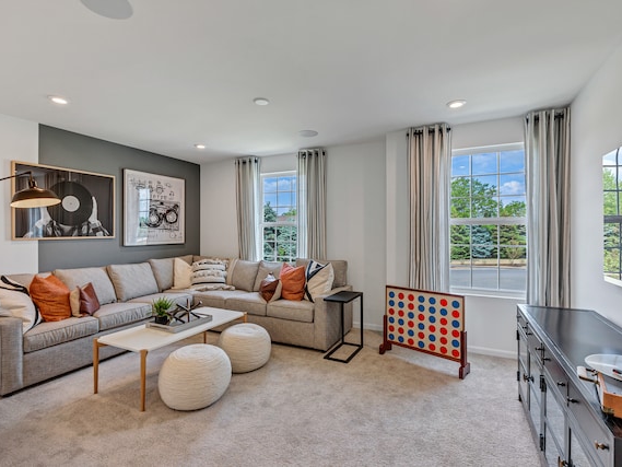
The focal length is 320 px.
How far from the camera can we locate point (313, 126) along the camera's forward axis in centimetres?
367

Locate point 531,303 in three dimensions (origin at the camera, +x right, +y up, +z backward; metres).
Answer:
(2.18, -0.69, -3.21)

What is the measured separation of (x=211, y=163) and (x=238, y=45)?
12.3 ft

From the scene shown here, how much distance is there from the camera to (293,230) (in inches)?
199

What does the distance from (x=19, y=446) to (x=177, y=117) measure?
2889 millimetres

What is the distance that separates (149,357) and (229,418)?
1561 millimetres

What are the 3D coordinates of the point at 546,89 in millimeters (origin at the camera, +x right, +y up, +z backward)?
(1952, 1200, -2700)

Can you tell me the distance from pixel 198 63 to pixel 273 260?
11.0ft

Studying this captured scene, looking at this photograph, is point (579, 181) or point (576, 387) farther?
point (579, 181)

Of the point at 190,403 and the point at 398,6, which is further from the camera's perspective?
the point at 190,403

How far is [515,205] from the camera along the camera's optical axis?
11.4ft

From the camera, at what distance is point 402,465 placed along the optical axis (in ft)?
6.03

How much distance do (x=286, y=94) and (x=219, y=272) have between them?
290 centimetres

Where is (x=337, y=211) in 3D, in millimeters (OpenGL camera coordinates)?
(368, 310, -4592)

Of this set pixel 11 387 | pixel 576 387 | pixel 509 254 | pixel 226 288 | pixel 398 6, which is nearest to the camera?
pixel 576 387

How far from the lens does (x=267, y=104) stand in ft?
9.89

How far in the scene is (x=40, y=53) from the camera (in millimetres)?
2124

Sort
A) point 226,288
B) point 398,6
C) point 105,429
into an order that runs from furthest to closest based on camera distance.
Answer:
point 226,288 > point 105,429 > point 398,6

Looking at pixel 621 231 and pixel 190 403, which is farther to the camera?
pixel 190 403

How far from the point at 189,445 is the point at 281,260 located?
328cm

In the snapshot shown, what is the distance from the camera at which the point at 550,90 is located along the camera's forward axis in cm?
272

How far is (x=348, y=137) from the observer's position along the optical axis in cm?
411

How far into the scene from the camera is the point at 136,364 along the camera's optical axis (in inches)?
126
